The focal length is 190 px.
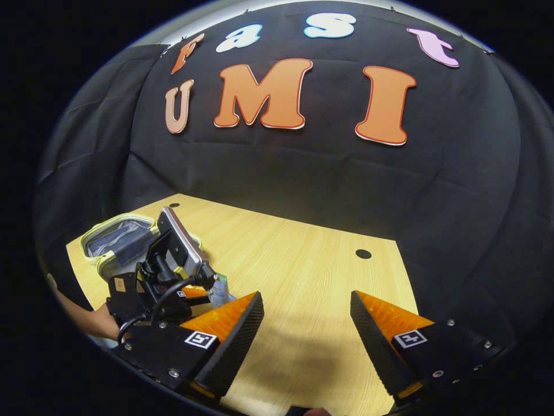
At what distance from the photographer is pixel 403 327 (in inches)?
2.57

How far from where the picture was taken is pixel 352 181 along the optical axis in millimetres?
533

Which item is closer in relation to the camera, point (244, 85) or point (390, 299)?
point (390, 299)

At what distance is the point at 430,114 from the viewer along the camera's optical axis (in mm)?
335

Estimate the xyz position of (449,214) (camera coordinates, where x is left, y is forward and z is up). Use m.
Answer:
(-0.574, 0.419, -0.017)

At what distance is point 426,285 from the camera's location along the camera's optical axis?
1.781 ft

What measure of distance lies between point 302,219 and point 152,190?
859 mm

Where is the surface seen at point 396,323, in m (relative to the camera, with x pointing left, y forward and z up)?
(-0.067, 0.072, -0.079)

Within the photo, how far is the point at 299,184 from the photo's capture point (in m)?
0.611

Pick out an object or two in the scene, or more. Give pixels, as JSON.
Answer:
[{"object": "tube", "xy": [218, 289]}, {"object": "open suitcase", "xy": [119, 234]}]

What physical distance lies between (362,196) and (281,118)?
381 millimetres

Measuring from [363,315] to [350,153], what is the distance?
19.99 inches

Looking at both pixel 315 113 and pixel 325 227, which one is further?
pixel 325 227

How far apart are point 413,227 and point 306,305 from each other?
1.534 ft

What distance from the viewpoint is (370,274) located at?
0.416 meters

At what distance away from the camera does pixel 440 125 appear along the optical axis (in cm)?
33.4

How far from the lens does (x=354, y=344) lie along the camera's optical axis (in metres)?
0.228

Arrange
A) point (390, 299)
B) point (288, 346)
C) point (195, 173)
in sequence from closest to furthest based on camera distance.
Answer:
point (288, 346)
point (390, 299)
point (195, 173)
